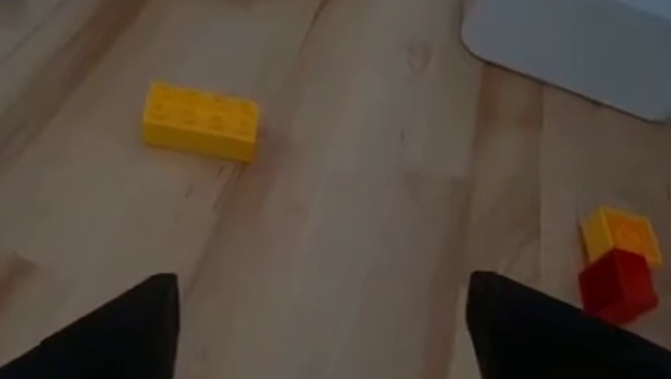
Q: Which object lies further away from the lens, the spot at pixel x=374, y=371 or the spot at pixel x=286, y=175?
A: The spot at pixel x=286, y=175.
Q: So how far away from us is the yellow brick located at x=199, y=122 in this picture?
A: 0.317m.
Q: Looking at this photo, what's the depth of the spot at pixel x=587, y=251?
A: 0.365m.
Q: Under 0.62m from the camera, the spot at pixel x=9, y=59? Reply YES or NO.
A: YES.
